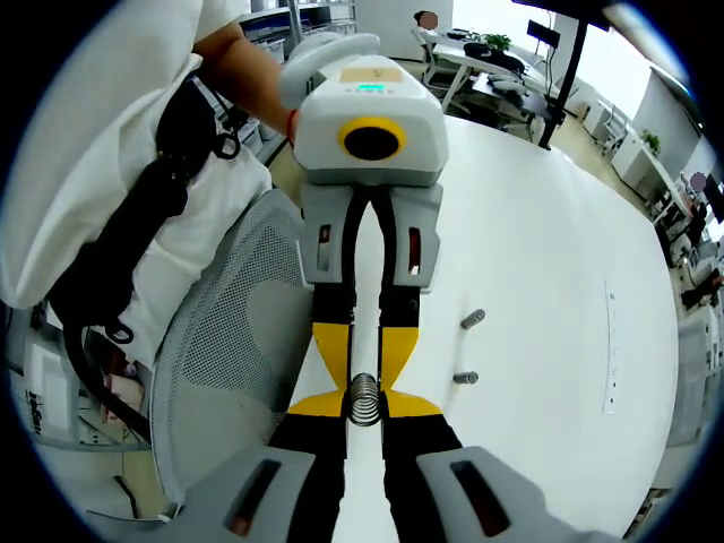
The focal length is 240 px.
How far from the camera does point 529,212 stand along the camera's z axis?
1.327ft

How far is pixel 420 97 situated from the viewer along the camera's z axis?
0.225 feet

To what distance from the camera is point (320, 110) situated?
0.241ft

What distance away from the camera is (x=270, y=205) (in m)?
0.269

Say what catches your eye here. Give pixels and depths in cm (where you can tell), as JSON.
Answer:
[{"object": "grey mesh chair", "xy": [216, 362]}, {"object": "coils", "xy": [362, 398], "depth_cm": 10.7}]

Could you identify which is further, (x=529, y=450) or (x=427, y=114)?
(x=529, y=450)

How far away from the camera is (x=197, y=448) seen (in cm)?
17.9

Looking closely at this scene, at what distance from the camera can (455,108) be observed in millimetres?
1799

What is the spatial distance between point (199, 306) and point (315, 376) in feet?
0.581

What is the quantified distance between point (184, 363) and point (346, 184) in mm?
262

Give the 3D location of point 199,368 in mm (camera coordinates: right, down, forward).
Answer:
(-203, 107, 224)

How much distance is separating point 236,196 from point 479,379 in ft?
1.258

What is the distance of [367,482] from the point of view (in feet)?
0.775

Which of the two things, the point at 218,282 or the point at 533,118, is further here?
the point at 533,118

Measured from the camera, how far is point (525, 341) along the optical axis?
11.94 inches

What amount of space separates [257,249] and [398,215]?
0.722ft

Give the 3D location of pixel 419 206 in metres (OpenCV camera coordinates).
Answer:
(0.030, -0.042, 0.130)
